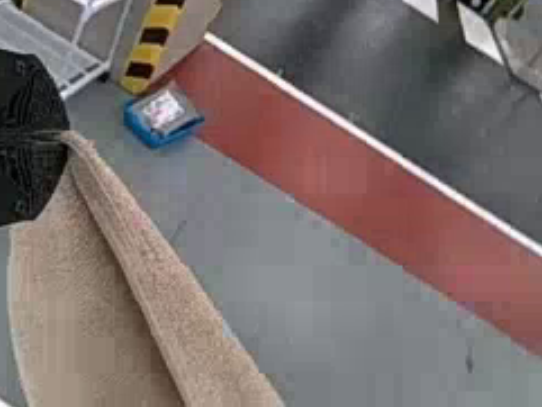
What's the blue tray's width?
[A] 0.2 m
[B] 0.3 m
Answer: B
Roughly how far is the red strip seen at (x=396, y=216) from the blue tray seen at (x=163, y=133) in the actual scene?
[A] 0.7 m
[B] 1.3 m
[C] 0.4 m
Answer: B
